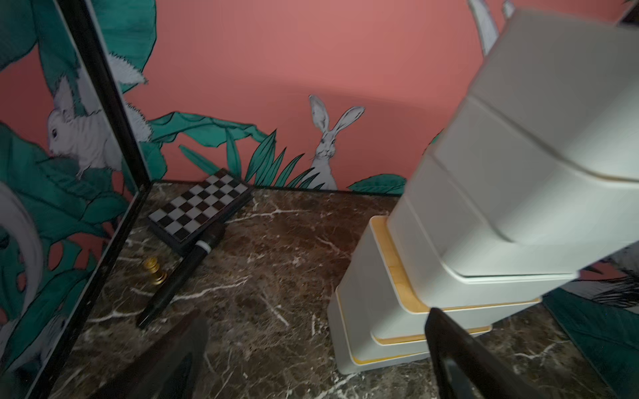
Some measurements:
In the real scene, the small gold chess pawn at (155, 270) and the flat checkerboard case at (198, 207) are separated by 174 mm, point to point.
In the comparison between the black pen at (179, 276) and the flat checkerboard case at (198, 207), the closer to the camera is the black pen.
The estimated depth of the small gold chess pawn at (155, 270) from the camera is 442 mm.
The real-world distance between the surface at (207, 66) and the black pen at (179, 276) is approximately 441 mm.
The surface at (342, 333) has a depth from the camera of 409 mm.
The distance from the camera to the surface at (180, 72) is 519 mm.
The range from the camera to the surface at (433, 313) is 91 mm.
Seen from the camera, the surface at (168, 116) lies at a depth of 576 mm.
